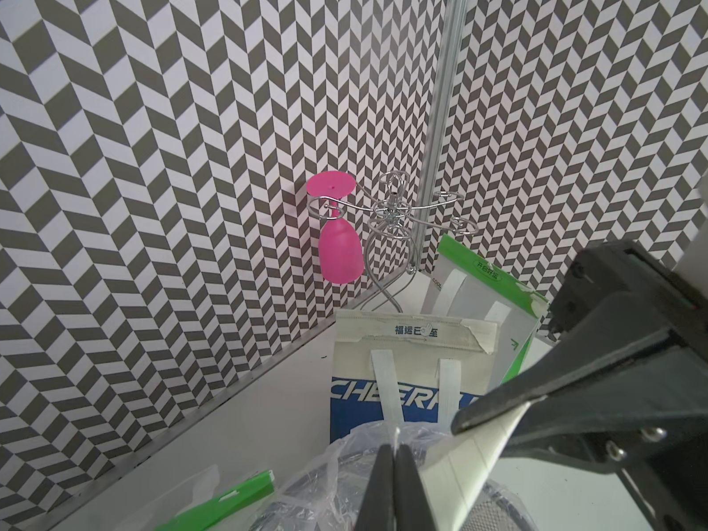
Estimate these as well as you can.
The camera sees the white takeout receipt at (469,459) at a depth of 8cm.
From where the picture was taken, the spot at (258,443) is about 49cm away.
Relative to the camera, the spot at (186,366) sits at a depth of 50cm.
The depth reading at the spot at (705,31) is 40cm.
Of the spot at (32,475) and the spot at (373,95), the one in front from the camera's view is the spot at (32,475).
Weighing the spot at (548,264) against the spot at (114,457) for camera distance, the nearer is the spot at (114,457).
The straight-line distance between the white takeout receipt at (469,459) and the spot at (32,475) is 57cm.
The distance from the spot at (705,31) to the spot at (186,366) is 92cm.
